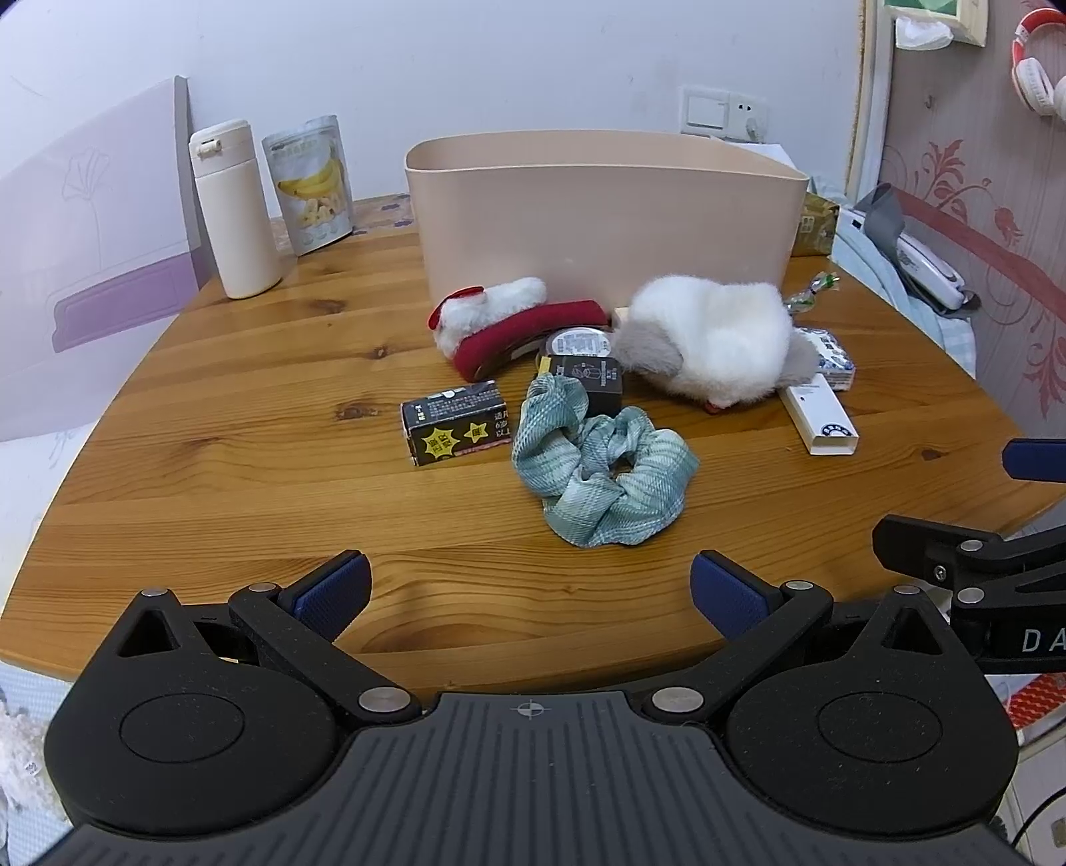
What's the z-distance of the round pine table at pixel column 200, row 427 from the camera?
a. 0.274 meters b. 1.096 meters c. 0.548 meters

a

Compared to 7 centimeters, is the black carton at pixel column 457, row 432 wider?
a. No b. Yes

a

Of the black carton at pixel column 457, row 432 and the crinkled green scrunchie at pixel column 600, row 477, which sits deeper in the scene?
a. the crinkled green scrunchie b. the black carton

b

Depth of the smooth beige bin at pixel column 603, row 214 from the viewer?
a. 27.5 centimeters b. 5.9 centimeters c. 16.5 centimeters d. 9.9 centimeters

a

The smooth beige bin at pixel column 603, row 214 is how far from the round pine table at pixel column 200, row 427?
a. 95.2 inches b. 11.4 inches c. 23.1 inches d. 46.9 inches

b

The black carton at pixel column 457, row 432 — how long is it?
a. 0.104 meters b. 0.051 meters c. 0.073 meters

b

